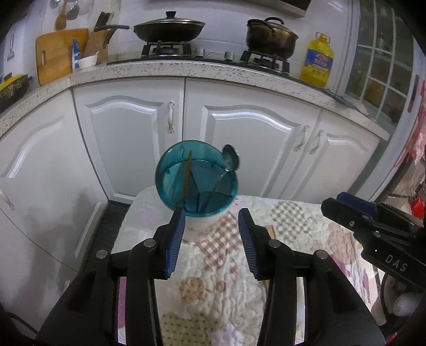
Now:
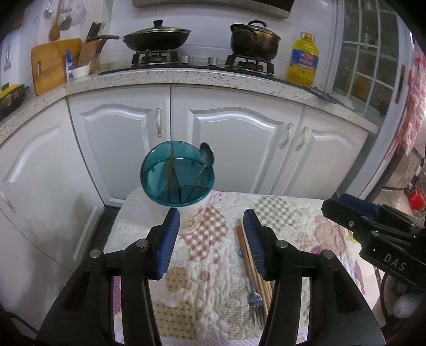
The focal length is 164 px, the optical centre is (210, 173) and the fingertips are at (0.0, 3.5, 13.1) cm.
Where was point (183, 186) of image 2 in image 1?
[203, 192]
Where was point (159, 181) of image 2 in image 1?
[174, 183]
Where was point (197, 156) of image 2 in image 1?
[218, 158]
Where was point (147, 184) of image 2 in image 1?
[162, 188]
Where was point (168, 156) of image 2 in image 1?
[185, 156]
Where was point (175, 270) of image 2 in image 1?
[190, 280]
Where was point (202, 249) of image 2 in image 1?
[218, 258]
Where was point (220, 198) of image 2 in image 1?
[236, 202]
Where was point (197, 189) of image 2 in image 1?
[217, 195]
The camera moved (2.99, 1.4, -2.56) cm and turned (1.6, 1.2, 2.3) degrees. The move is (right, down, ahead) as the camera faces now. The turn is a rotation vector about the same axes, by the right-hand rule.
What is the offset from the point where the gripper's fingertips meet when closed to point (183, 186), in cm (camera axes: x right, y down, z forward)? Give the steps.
Match in image 1: (203, 192)
Lens distortion: small
Without the rotation = (203, 192) rotated by (-1.6, -1.2, -2.3) degrees = (200, 197)
Shift in x = 200 - 183 = 17 px
Pixels from centre = 200 - 210 = -10 px
Depth = (focal length * move right - pixels from centre * move ahead) / shift = (164 * 2.99 - (-10) * (-2.56)) / 17 = (490.36 - 25.6) / 17 = 464.76 / 17 = 27.3 cm
Right of the camera = (x - centre x) * depth / focal length = (183 - 210) * 27.3 / 164 = -4.5 cm
Down from the camera = (y - centre y) * depth / focal length = (186 - 173) * 27.3 / 164 = 2.2 cm
From the fingertips = (right, down, depth) - fingertips = (-4.5, 2.2, 27.3) - (0.0, 3.5, 13.1) = (-4.5, -1.3, 14.2) cm
If I closed now, would that point be between the fingertips? no
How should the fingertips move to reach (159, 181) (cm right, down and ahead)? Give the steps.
Match in image 1: (174, 183)
Lens distortion: too large to triangulate
Depth by eye: about 29.1 cm
Right of the camera: about -9.4 cm
Down from the camera: about 1.3 cm
From the fingertips = (right, down, depth) - fingertips = (-9.4, 1.3, 29.1) - (0.0, 3.5, 13.1) = (-9.4, -2.2, 16.0) cm
If I closed now, would that point be between the fingertips? no
